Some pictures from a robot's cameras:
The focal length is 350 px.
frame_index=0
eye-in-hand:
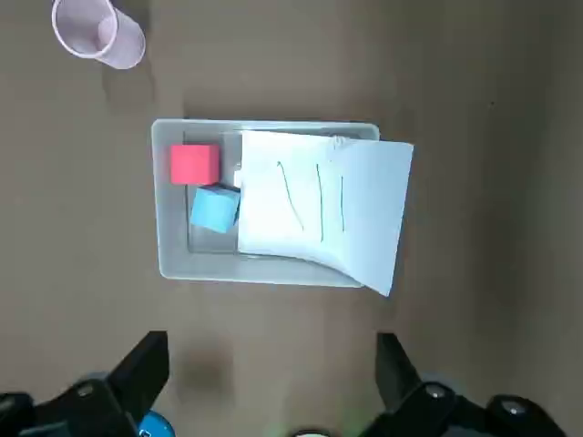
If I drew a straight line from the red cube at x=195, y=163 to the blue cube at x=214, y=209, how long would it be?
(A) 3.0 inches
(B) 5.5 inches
A
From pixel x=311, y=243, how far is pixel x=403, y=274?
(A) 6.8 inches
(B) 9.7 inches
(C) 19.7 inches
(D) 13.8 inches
A
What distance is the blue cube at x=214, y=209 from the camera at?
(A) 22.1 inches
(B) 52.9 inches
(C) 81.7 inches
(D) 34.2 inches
A
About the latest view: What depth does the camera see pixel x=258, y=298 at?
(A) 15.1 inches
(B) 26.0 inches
B
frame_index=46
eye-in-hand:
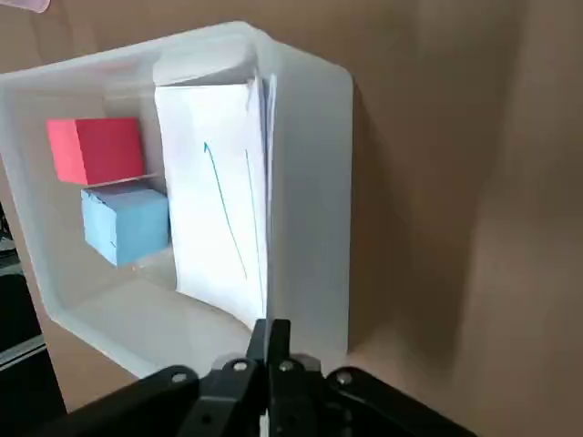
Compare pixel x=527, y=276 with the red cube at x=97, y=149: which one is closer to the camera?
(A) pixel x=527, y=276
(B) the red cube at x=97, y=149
A
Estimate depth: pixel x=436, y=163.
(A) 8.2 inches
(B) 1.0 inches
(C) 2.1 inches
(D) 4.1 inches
A
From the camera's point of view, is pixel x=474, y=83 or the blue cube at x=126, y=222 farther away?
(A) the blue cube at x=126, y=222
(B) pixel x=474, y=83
A
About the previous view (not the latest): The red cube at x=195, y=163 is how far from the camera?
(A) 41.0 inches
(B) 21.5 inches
B
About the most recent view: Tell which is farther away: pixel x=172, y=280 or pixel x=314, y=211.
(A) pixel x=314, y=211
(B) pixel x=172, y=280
B
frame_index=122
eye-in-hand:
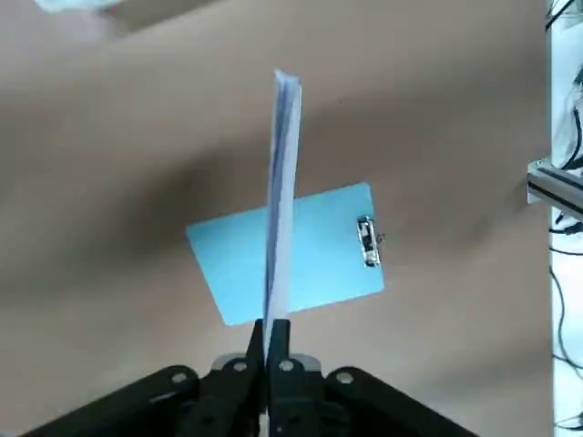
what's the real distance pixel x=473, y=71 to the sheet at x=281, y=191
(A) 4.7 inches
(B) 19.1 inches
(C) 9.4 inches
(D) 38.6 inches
B
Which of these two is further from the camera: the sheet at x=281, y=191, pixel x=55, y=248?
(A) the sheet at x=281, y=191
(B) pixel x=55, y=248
B
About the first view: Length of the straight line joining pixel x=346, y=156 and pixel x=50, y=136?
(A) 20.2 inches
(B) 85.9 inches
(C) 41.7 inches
A
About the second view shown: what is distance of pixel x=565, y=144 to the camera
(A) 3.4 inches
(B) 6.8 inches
B
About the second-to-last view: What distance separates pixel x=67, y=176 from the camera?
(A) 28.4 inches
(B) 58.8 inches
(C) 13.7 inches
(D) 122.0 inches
C
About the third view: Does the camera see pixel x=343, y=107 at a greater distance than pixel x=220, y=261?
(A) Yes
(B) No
B
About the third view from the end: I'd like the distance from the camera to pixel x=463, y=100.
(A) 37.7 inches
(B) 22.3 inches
B
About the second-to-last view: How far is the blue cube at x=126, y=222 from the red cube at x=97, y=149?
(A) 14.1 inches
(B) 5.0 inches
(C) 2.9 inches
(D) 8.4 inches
C
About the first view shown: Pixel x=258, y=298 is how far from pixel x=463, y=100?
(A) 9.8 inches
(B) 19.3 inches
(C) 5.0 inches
B
